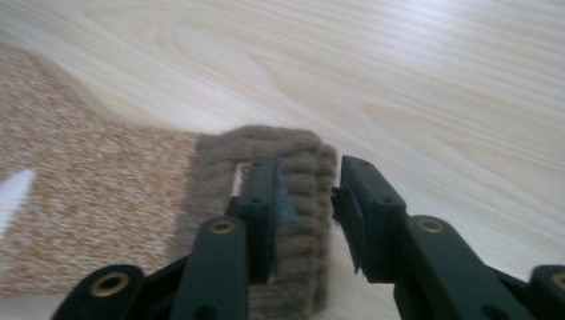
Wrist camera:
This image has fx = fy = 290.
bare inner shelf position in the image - no bare inner shelf visible
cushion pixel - cushion not found
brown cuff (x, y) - 300,174
